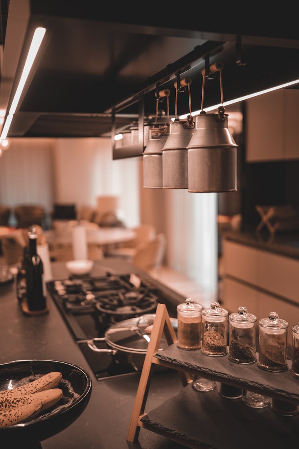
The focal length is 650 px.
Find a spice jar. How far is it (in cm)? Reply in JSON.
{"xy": [242, 337], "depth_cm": 128.8}
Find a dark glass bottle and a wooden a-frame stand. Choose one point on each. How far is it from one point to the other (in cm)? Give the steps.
Dark glass bottle: pixel (34, 275), depth: about 211.9 cm
Wooden a-frame stand: pixel (148, 367), depth: about 131.4 cm
Offset in the image plane: about 39.6 cm
Depth offset = 211.9 - 131.4 = 80.5 cm
Total distance = sqrt(offset in the image plane^2 + depth offset^2) = sqrt(39.6^2 + 80.5^2) = 89.7 cm
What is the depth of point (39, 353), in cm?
175.6
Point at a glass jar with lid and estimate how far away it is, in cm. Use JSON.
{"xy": [272, 343], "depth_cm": 124.6}
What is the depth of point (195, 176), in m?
1.14
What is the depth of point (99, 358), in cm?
168.6
